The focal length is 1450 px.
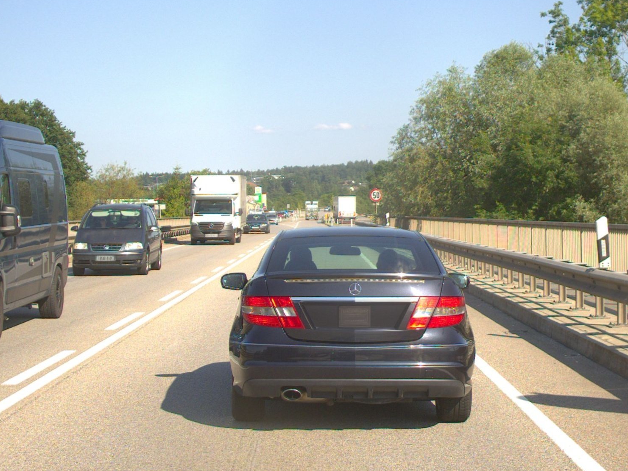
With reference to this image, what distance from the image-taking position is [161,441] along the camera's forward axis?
9.54 m

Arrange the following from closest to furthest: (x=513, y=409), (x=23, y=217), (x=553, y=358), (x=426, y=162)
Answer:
(x=513, y=409)
(x=553, y=358)
(x=23, y=217)
(x=426, y=162)

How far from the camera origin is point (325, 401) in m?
9.13

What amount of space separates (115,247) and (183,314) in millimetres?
13819

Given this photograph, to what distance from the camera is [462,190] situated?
69574 mm

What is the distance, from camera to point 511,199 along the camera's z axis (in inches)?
2711

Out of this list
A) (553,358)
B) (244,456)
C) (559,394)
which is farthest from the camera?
(553,358)

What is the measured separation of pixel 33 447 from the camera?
30.6 feet

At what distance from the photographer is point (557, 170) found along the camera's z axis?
188 feet

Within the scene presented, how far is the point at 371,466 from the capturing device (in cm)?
864

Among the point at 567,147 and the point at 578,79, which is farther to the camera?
the point at 578,79

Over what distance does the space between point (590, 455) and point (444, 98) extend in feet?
194

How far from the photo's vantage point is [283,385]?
9027mm

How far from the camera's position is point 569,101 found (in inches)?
2409

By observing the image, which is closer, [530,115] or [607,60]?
[530,115]

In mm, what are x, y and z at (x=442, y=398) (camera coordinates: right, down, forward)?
(803, 1007, 9056)

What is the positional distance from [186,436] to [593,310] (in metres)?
9.92

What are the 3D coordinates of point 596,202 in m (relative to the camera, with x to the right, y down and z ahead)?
(10.81, -1.24, 55.53)

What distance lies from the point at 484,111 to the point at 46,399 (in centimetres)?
5670

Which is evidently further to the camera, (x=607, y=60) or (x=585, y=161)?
(x=607, y=60)

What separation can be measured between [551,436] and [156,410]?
10.2 feet

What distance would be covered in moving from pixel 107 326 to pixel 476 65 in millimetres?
51511

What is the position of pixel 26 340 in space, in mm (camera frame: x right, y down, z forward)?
(-3357, 1218, 17016)
